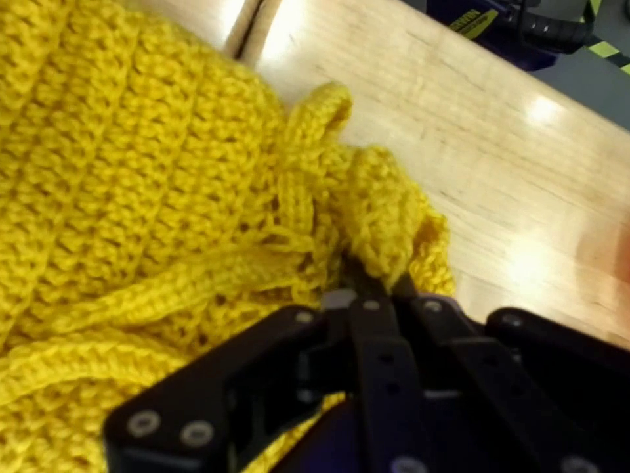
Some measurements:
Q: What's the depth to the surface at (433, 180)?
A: About 0.216 m.
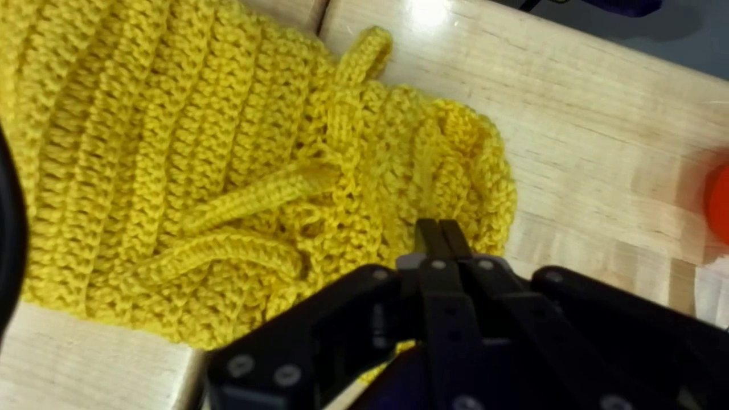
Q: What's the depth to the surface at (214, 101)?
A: About 0.196 m.
